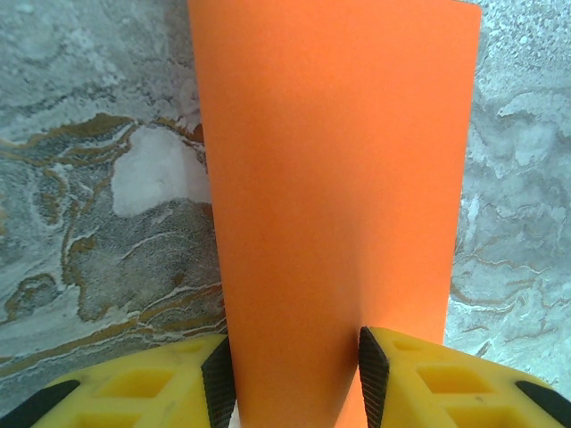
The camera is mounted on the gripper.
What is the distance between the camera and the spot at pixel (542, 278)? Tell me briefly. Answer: I'd say 16.1 centimeters.
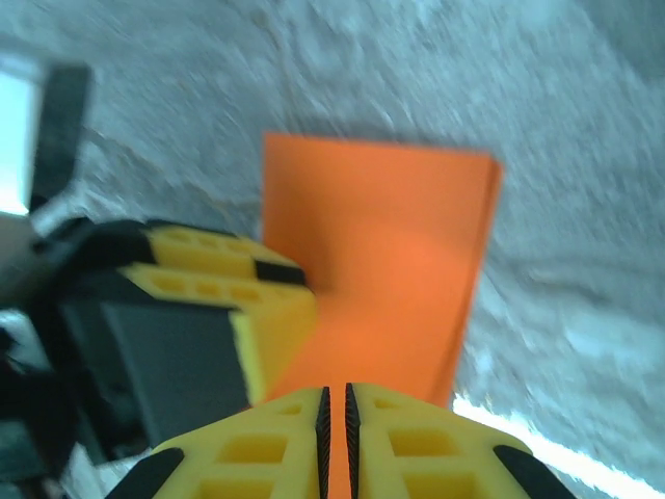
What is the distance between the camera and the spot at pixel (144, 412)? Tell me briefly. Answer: I'd say 12.3 centimeters.
